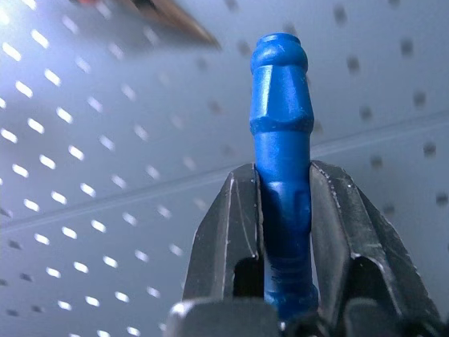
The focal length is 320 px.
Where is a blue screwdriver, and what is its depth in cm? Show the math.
Position in the image: (280, 111)
Endpoints: (279, 33), (286, 318)
Apparent size = √((286 - 279)² + (318 - 33)²) = 285 px
Actual size ≈ 8.7 cm
Depth = focal length × actual size / apparent size = 320 × 8.7 / 285 = 9.8 cm
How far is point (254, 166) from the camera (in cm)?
9.5
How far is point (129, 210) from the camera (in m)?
0.179
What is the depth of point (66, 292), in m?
0.189
